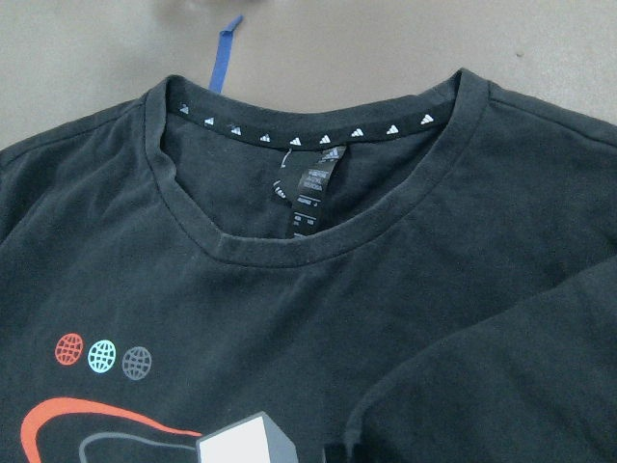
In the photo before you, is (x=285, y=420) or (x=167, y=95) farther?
(x=167, y=95)

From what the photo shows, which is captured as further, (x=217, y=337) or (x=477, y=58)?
(x=477, y=58)

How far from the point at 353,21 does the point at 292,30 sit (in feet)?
0.132

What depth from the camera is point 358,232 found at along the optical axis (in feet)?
0.772

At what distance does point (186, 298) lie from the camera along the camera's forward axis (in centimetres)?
24.7

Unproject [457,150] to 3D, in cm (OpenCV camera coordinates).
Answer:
(7.9, -4.2, 23.7)

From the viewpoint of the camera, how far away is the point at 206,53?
306 mm

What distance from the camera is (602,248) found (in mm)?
212

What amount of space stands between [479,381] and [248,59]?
0.776 ft

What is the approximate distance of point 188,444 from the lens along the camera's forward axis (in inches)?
8.82

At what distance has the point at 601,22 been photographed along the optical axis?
0.250m

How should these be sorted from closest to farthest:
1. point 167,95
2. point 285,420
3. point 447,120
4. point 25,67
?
point 285,420
point 447,120
point 167,95
point 25,67

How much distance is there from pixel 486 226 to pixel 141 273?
0.192 m

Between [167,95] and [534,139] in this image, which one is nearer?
[534,139]

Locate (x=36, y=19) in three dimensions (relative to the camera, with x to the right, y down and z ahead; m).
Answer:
(-0.221, -0.170, 0.357)

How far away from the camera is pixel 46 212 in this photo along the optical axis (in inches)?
11.03

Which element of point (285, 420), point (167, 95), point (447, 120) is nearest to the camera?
point (285, 420)

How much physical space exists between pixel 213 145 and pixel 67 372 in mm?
155

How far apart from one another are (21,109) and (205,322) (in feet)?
0.751

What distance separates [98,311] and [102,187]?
0.078 metres

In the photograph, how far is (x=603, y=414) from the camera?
0.599ft

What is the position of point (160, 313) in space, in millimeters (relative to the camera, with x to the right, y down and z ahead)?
(-83, 46, 248)

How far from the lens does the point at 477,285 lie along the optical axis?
21.8cm
